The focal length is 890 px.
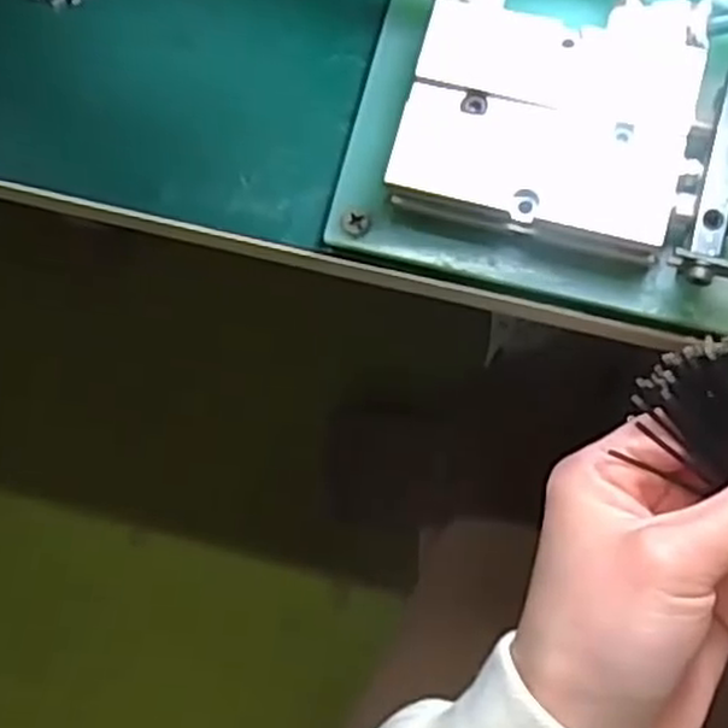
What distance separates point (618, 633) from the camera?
8.61 inches

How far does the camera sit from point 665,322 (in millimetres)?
237

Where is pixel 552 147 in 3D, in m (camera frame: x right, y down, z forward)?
(0.050, -0.057, 0.229)

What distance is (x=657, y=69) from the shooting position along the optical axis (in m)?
0.226

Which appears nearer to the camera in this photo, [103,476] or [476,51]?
[476,51]

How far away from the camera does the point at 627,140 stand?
0.741 feet

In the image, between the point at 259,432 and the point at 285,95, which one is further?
the point at 259,432

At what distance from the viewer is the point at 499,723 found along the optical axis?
23.0 centimetres

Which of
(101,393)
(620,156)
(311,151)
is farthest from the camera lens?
(101,393)

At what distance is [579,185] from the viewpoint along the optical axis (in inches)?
8.90

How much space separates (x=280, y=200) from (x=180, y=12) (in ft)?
0.241

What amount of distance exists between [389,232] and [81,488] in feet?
2.674

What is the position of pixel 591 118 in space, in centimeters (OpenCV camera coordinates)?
(6.0, -6.5, 22.9)

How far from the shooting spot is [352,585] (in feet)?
3.328

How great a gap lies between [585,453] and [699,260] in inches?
2.70

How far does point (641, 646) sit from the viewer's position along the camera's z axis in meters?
0.218

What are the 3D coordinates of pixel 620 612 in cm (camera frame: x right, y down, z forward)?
(6.5, 6.3, 21.9)

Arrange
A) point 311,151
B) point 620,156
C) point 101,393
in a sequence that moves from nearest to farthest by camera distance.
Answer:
point 620,156, point 311,151, point 101,393

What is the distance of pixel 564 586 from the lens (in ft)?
0.769

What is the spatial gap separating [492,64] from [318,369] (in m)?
0.787

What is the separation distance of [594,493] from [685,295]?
2.41 inches

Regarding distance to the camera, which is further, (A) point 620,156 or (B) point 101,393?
(B) point 101,393

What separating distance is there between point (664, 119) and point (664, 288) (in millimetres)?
45
